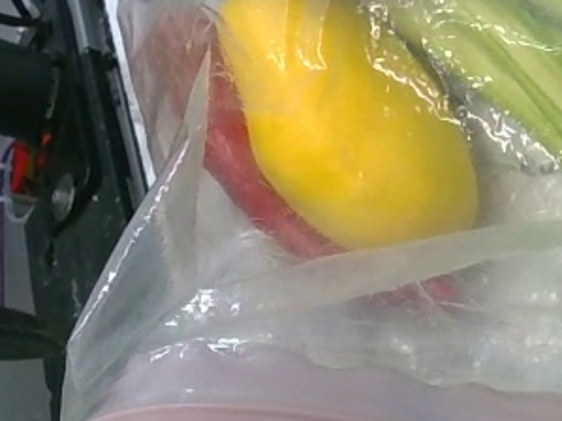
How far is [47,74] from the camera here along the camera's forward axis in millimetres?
515

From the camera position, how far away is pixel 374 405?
0.112m

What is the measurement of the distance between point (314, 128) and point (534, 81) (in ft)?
0.206

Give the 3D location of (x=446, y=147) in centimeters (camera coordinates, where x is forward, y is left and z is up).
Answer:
(21.5, -4.8, 1.8)

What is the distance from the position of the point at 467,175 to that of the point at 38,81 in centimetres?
37.3

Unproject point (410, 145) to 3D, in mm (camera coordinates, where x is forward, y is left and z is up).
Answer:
(216, -38, 18)

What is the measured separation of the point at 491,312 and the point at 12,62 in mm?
400

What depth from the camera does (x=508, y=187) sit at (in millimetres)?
205

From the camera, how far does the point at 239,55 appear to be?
23.4cm

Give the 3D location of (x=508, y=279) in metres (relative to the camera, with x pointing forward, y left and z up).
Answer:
(0.199, -0.062, -0.019)

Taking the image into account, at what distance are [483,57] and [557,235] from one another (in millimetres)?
54

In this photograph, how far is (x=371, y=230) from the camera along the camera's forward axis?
8.56 inches

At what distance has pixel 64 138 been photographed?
50.4cm

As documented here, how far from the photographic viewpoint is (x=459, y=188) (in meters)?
0.212

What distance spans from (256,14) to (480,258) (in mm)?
101

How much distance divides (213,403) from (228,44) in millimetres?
148

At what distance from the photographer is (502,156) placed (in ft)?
0.676

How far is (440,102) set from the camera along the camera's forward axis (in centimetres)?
21.8
